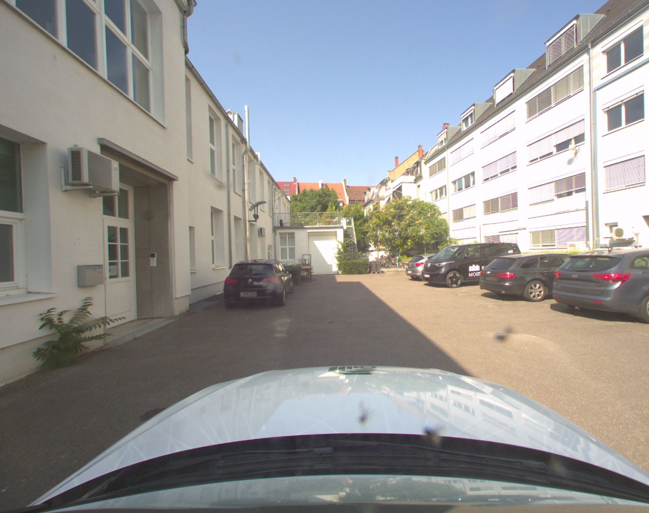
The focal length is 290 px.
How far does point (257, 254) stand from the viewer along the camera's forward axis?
18.7 m

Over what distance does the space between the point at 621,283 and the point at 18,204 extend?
10.4 metres

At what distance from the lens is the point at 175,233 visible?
7.86m

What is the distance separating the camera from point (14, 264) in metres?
4.48

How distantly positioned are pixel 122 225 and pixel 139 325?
7.57ft

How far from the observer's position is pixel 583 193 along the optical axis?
52.2 ft

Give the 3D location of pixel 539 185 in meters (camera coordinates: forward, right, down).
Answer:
(18.92, 14.83, -4.78)

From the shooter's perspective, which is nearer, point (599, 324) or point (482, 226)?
point (599, 324)

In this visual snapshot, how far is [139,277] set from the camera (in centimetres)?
764

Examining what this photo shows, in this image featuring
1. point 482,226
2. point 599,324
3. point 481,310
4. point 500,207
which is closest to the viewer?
point 599,324

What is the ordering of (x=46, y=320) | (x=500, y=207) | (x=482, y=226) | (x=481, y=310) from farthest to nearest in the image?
(x=482, y=226)
(x=500, y=207)
(x=481, y=310)
(x=46, y=320)

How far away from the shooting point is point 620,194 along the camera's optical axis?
45.3 ft

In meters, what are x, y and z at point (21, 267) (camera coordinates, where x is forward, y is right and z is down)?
(4.46, -4.17, 0.14)

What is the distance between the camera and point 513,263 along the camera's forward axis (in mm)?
8518

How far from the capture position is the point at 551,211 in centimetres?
1820

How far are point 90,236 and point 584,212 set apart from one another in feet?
71.5

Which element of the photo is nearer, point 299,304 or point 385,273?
point 299,304

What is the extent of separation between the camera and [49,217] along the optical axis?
14.9ft

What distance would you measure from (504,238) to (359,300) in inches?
735

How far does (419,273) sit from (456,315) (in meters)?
8.53

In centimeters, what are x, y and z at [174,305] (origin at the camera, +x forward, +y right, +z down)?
(784, -376, 124)

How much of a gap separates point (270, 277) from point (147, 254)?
303cm

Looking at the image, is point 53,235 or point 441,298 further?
point 441,298
